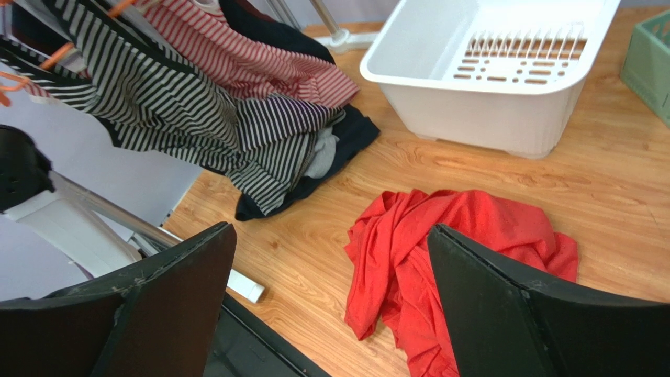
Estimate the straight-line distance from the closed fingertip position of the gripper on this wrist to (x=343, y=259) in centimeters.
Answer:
40.4

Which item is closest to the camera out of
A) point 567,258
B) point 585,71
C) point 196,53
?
point 585,71

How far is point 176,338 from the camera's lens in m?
0.10

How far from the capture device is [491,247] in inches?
15.64

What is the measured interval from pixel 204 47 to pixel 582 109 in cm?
57.9

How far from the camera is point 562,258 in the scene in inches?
15.20

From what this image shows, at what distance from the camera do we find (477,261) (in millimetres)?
95

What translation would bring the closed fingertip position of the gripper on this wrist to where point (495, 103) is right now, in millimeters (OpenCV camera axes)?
(191, -114, 239)

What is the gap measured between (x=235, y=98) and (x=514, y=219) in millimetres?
511

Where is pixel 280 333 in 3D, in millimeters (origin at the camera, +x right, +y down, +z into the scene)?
(-78, 228, 526)

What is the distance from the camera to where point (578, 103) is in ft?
1.61

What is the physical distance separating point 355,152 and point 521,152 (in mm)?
270

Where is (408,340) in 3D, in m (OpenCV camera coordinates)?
(0.092, 0.180, 0.396)

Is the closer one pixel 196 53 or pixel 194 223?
pixel 196 53

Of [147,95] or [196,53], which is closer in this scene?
[147,95]

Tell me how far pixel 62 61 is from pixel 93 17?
0.10 meters

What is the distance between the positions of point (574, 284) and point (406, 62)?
531mm

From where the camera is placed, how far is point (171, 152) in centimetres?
59.4

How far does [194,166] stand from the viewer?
2.963ft

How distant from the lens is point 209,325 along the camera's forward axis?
12.0 cm

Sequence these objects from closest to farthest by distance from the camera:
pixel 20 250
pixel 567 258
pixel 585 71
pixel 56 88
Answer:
pixel 585 71 < pixel 567 258 < pixel 56 88 < pixel 20 250

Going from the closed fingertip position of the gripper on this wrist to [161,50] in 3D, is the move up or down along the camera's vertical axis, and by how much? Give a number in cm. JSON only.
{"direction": "up", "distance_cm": 20.8}

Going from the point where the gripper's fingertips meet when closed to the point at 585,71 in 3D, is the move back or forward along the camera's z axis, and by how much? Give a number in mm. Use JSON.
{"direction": "forward", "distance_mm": 176}

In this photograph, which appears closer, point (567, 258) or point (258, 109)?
point (567, 258)

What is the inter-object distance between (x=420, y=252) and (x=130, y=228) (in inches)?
17.90

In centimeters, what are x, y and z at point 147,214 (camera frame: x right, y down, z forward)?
(-46.6, 6.9, 85.3)

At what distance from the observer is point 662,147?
0.41 meters
